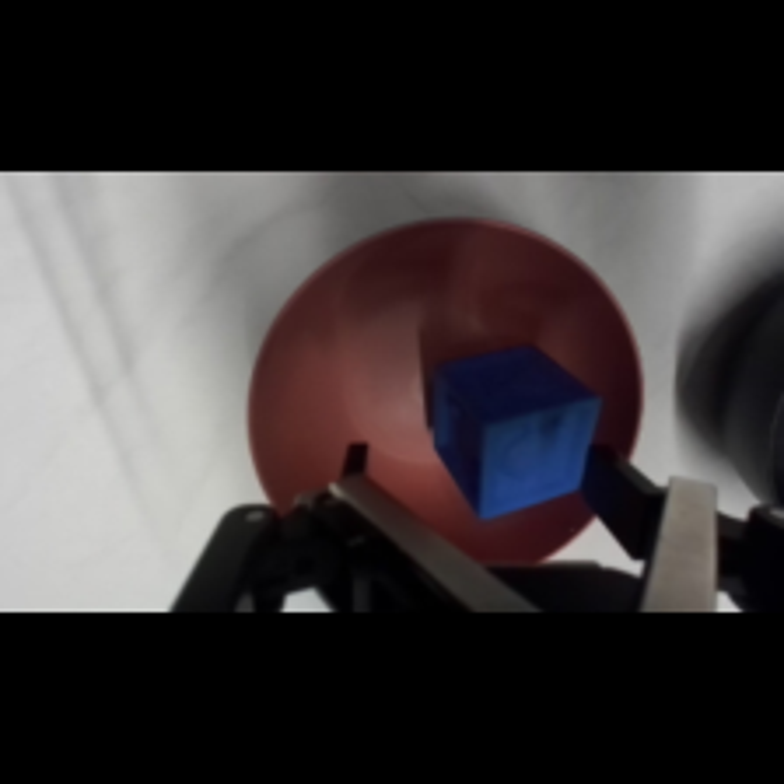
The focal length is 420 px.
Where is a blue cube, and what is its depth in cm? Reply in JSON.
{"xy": [516, 432], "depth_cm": 17.5}
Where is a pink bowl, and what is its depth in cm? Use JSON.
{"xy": [334, 376], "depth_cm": 22.4}
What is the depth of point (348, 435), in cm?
23.6
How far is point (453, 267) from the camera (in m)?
0.207
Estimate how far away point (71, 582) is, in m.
0.262
